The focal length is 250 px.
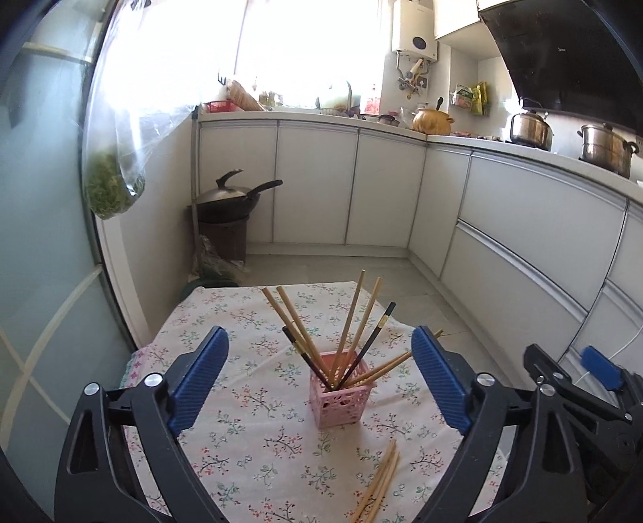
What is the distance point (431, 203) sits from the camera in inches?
46.70

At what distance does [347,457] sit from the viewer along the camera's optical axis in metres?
0.269

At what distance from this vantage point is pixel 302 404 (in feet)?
1.150

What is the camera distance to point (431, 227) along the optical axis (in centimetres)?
120.8

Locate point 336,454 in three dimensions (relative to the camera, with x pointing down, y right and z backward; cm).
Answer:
(27.0, 2.1, -27.4)

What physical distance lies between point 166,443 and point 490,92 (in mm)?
1995

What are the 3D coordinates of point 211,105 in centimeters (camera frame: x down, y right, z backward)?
(-81.7, -57.2, -100.6)

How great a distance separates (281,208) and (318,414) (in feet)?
3.561

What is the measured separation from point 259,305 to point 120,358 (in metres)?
0.347

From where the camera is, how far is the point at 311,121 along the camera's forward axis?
3.464 ft

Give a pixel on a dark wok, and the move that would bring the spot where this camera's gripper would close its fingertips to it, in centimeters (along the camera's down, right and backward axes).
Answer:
[233,197], offset (-28.3, -33.5, -75.3)

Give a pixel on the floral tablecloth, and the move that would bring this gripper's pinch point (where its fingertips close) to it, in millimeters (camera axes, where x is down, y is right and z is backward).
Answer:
(249, 406), offset (192, -113, -201)

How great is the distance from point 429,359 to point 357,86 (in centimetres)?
191.5

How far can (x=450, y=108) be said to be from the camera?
50.22 inches

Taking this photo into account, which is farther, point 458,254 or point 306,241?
point 306,241

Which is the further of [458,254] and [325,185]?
[325,185]

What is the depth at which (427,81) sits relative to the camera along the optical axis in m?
1.408

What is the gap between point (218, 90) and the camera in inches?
44.75

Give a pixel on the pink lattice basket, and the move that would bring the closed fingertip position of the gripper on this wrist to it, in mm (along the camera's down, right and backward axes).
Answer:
(342, 396), offset (135, 26, -151)

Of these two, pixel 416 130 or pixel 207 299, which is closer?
pixel 207 299
